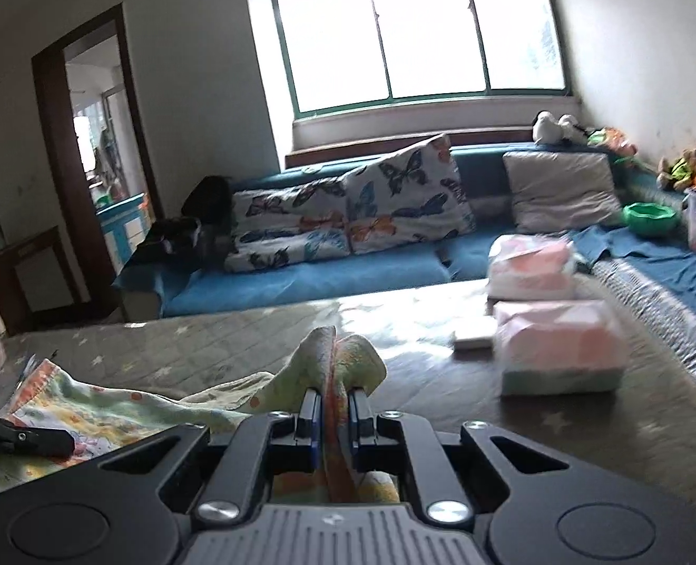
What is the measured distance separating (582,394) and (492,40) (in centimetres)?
288.9

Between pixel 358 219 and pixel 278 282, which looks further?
pixel 358 219

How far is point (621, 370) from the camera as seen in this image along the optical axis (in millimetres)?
273

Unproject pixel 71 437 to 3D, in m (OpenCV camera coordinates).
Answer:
(-0.176, 0.097, 0.189)

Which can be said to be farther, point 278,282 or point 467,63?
point 467,63

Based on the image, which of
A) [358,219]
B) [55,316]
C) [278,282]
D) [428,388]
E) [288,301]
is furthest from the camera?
[55,316]

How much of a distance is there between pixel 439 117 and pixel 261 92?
1.212m

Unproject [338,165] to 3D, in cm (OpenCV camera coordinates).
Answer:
(-4.7, -62.2, 201.4)

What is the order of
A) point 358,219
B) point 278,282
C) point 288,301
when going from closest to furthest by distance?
1. point 288,301
2. point 278,282
3. point 358,219

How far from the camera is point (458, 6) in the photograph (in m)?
2.237

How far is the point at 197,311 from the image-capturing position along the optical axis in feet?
4.650

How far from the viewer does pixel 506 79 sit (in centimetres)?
242.3

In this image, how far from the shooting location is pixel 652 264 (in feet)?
3.671

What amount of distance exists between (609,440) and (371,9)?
9.656 feet

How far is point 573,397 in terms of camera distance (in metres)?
0.298

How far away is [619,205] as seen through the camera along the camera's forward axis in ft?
5.170

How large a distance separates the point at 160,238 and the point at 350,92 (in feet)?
5.842

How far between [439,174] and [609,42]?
1.555 meters

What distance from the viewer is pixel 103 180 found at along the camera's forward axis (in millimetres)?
3510

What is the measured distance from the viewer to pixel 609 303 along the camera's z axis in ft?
1.394

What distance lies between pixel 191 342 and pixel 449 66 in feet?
8.885

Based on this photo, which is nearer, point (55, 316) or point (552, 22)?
point (552, 22)

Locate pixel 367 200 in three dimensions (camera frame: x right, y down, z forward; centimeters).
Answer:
(9.4, -39.2, 183.8)
